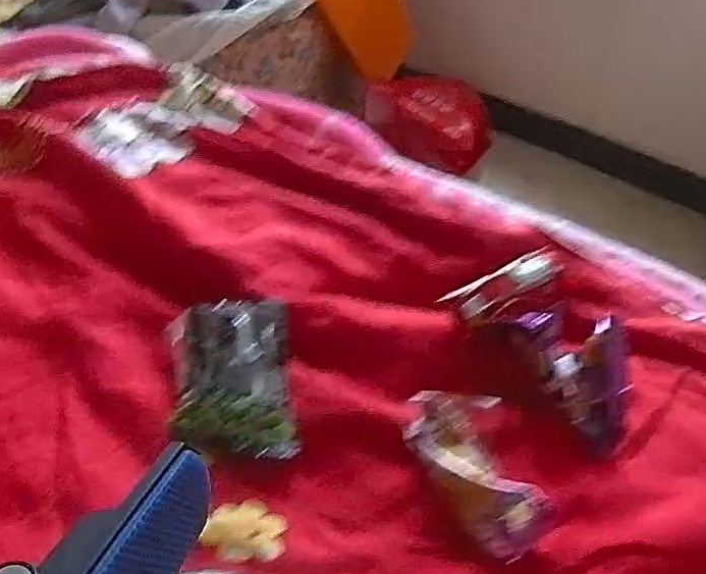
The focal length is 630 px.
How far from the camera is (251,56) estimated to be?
1341 mm

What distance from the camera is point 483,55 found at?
1590mm

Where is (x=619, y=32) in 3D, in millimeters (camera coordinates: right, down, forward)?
(630, -625, 1334)

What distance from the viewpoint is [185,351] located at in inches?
10.70

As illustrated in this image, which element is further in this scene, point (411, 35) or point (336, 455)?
point (411, 35)

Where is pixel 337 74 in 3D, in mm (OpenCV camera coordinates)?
(-49, -535, 1535)

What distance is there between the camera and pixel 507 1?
1466 millimetres

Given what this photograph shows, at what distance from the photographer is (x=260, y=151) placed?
0.412m

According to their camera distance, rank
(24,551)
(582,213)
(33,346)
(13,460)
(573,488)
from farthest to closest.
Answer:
(582,213), (33,346), (573,488), (13,460), (24,551)

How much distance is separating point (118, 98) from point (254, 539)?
1.374ft

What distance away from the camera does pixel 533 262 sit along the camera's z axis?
322 mm

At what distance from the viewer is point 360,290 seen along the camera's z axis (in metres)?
0.326

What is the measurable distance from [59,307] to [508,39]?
1.500 m

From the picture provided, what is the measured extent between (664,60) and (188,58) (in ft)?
3.652

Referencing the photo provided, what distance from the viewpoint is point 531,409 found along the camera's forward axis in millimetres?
275

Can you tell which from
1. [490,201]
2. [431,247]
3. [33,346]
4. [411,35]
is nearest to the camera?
[33,346]

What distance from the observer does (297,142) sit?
0.442 m

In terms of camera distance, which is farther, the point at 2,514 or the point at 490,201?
the point at 490,201

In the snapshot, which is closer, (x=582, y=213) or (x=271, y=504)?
(x=271, y=504)

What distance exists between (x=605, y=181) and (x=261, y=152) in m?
1.328

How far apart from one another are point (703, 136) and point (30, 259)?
1.493 m

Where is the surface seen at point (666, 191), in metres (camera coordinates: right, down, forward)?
(0.805, -0.251, 1.467)

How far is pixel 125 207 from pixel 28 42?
417 millimetres
